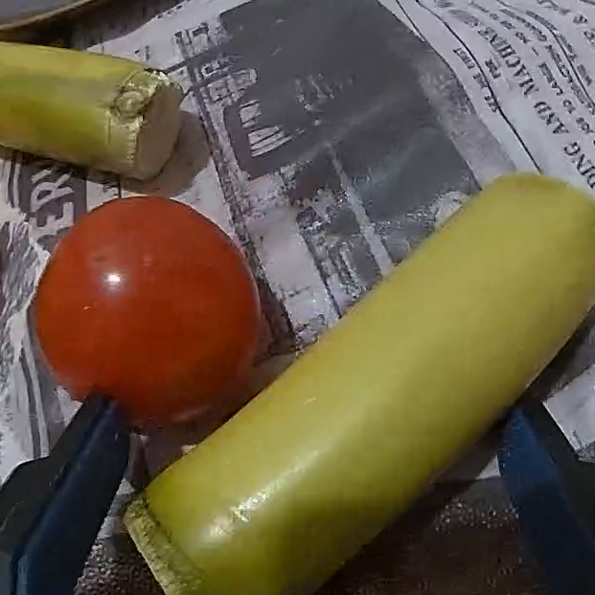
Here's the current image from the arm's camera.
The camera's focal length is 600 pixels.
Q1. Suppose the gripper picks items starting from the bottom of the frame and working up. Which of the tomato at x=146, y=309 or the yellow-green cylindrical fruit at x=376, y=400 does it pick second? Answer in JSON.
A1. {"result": "the tomato"}

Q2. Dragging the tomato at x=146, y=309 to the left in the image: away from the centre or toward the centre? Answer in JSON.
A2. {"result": "away from the centre"}

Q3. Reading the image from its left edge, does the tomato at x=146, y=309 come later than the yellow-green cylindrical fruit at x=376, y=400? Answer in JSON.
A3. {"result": "no"}

